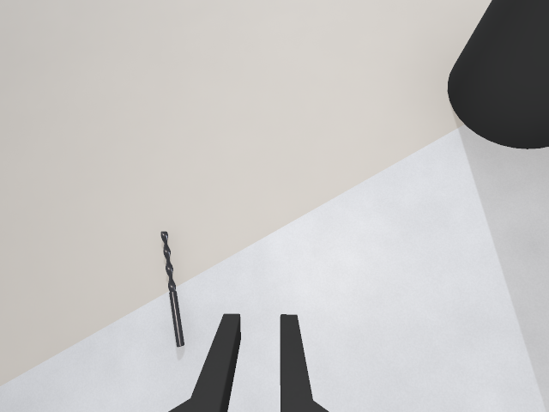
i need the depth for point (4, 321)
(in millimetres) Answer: about 167 mm
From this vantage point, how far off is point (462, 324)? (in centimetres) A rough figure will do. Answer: about 14 cm
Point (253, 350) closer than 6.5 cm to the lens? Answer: no
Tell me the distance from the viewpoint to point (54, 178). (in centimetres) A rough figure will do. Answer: about 19 cm
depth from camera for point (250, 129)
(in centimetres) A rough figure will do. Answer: about 19 cm
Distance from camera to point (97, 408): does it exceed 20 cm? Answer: no
